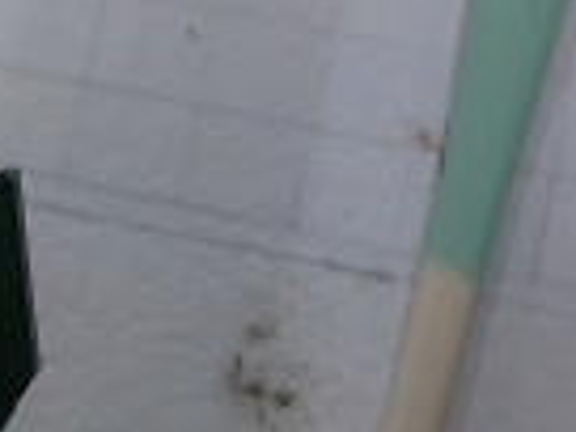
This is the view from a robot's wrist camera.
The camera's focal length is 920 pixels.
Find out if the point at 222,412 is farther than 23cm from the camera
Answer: no
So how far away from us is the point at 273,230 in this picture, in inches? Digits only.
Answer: 7
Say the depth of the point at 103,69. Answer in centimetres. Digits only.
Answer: 19
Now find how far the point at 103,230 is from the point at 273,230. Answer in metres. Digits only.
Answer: 0.03
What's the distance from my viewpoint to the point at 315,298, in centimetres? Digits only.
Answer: 18
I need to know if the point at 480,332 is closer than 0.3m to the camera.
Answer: yes
